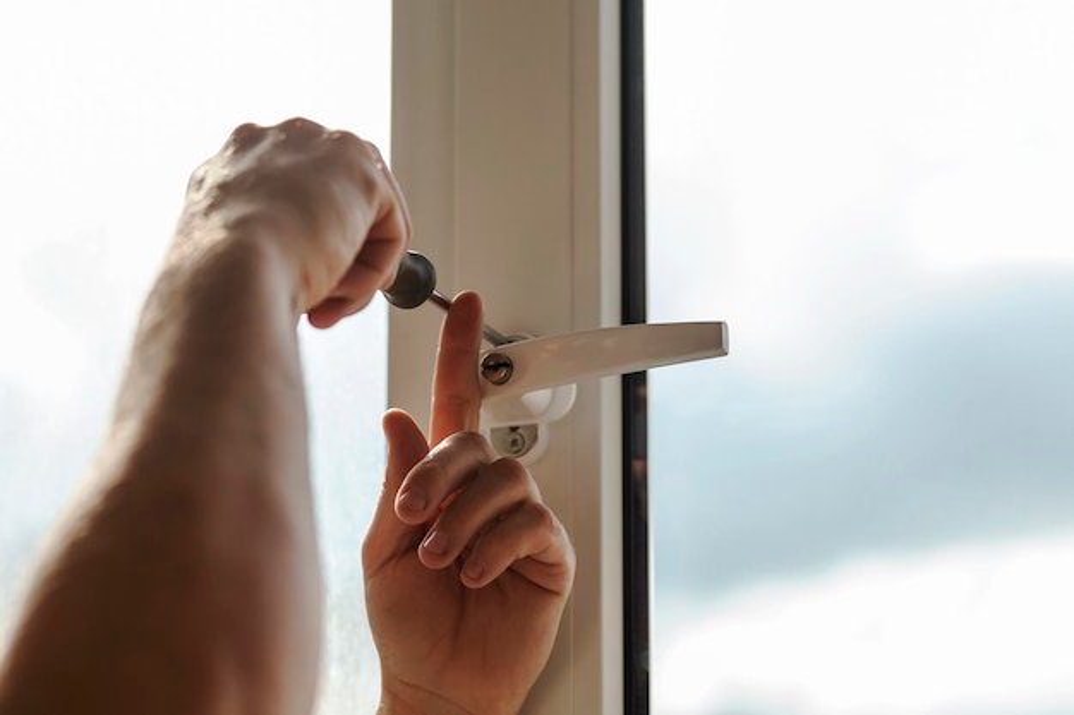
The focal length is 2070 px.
need width of the screwdriver
Use cm.
roughly 2.3 cm
How far off is the screwdriver from whoever took this picture, in cm?
roughly 96.0 cm
